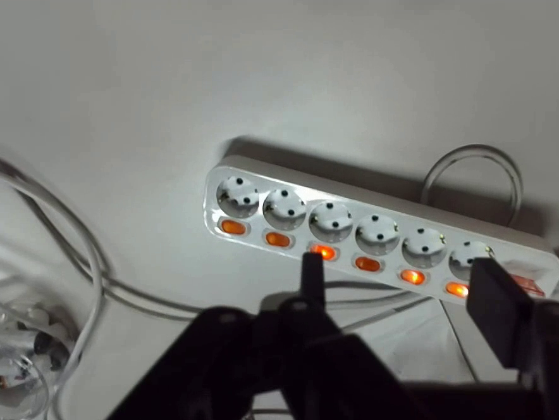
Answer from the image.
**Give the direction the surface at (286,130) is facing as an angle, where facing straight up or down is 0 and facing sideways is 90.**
0 degrees

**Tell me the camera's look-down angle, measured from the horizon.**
65 degrees

